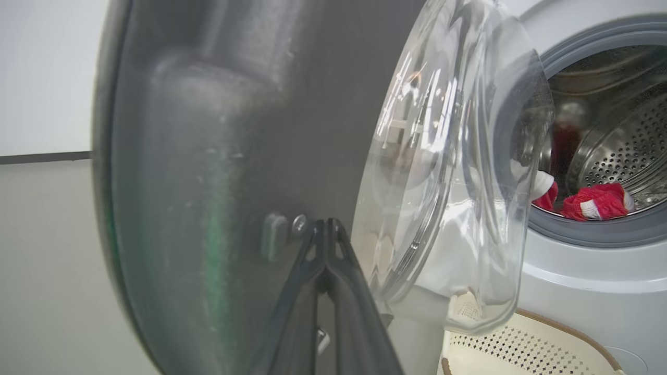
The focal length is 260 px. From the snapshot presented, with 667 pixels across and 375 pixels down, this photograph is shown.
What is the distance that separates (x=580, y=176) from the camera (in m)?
0.609

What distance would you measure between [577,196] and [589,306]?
192 mm

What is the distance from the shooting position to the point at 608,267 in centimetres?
38.9

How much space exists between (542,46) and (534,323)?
1.575 feet

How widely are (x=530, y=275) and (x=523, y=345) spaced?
15.6 cm

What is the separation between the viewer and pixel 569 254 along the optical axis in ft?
1.366

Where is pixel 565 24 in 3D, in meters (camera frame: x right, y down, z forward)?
(0.302, -0.207, 0.307)

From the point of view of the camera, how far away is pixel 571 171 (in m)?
0.612

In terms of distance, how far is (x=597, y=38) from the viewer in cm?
30.0

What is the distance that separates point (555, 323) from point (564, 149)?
412 mm

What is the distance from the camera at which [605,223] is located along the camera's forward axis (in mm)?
400

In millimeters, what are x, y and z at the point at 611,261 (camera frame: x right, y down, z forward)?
(453, 127, 385)

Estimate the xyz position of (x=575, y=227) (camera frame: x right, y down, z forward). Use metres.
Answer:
(0.404, 0.074, 0.405)

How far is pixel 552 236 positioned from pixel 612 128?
1.183 ft

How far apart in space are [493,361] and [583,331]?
17.4 cm

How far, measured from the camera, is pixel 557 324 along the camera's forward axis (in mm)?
444

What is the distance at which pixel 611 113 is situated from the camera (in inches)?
20.84

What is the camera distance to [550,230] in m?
0.420
